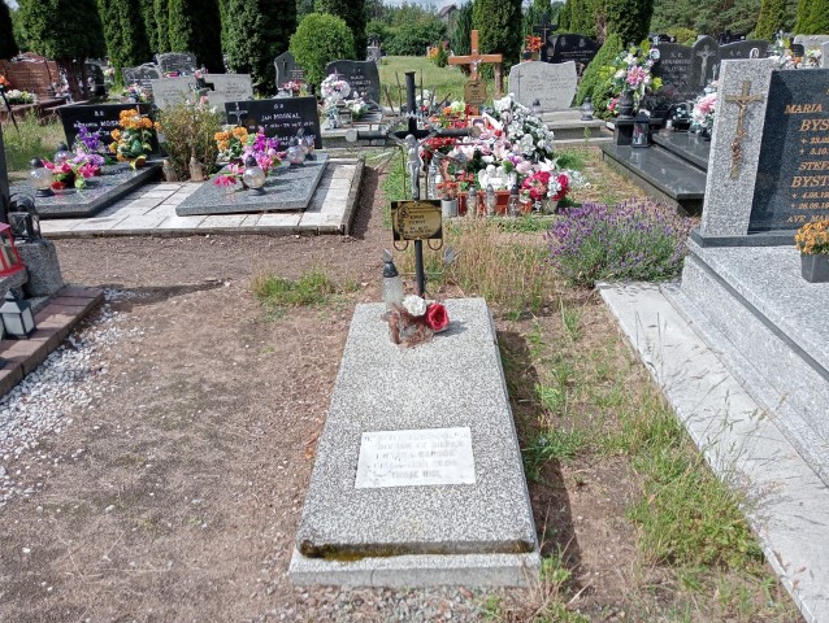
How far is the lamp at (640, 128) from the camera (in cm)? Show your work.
Opposite edges: (642, 113), (639, 147)
Physical size ≈ 32.2 cm
Apparent size = sqrt((642 - 639)^2 + (147 - 113)^2) = 34 px
Focal length ≈ 670 px
Distance from the camera = focal length * physical size / apparent size = 670 * 32.2 / 34 = 634.5 cm
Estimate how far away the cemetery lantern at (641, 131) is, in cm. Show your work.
Opposite edges: (642, 111), (639, 147)
Physical size ≈ 34.5 cm
Apparent size = sqrt((642 - 639)^2 + (147 - 111)^2) = 36 px
Distance from the camera = focal length * physical size / apparent size = 670 * 34.5 / 36 = 642.1 cm
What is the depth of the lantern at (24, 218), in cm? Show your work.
Opposite edges: (21, 195), (27, 242)
Physical size ≈ 26.2 cm
Apparent size = sqrt((27 - 21)^2 + (242 - 195)^2) = 47 px
Distance from the camera = focal length * physical size / apparent size = 670 * 26.2 / 47 = 373.5 cm
